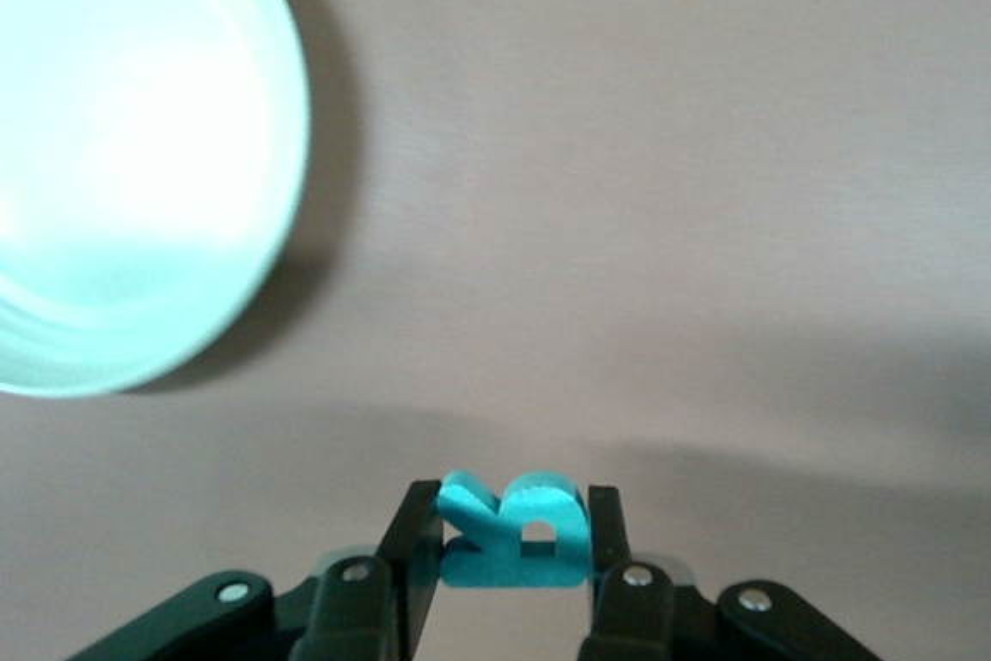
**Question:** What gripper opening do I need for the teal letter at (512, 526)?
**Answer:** ~2.9 centimeters

